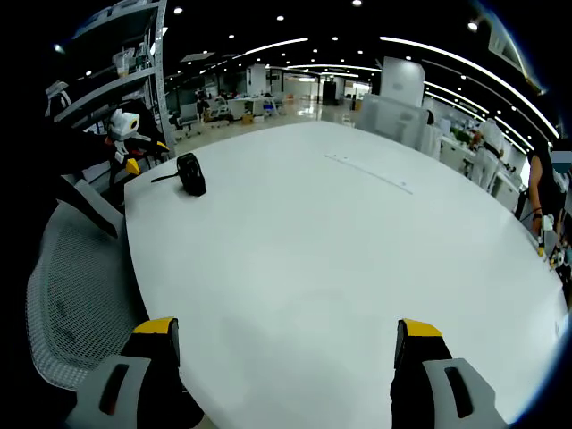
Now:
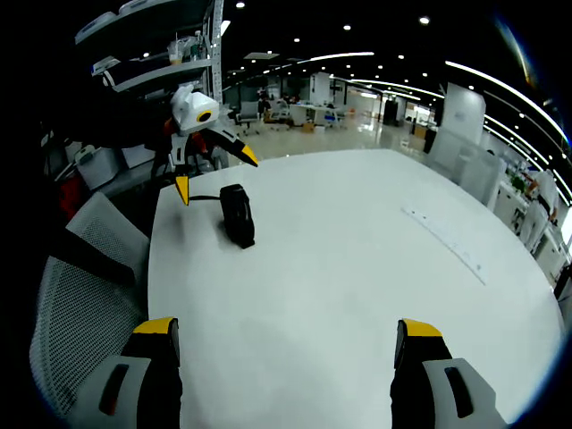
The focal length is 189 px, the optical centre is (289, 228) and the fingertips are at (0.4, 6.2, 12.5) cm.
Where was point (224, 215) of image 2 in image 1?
[183, 181]
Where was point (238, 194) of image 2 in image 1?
[190, 159]
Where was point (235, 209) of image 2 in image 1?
[189, 167]
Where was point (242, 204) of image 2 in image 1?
[194, 163]
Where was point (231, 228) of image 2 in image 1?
[189, 185]
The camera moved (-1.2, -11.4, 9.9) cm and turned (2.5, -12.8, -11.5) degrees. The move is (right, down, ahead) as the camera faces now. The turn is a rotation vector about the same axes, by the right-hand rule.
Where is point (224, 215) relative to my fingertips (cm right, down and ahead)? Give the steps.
Same point in image 1: (183, 181)
Lens distortion: too large to triangulate
Estimated depth ≈ 33.3 cm
Right of the camera ≈ -11.8 cm
Down from the camera ≈ -2.4 cm
Offset = (right, down, depth) - fingertips = (-11.8, -2.4, 33.3) - (0.4, 6.2, 12.5) = (-12.2, -8.6, 20.8) cm
Between the fingers? no
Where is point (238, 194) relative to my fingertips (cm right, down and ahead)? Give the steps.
Same point in image 1: (190, 159)
Lens distortion: too large to triangulate
Estimated depth ≈ 31.4 cm
Right of the camera ≈ -8.8 cm
Down from the camera ≈ -5.9 cm
Offset = (right, down, depth) - fingertips = (-8.8, -5.9, 31.4) - (0.4, 6.2, 12.5) = (-9.2, -12.1, 18.9) cm
Between the fingers? no
